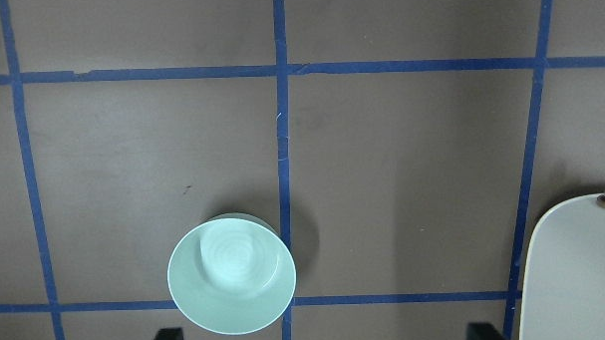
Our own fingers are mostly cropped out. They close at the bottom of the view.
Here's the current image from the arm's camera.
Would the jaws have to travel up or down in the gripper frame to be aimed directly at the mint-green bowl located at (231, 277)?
down
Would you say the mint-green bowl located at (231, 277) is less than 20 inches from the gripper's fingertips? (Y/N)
Y
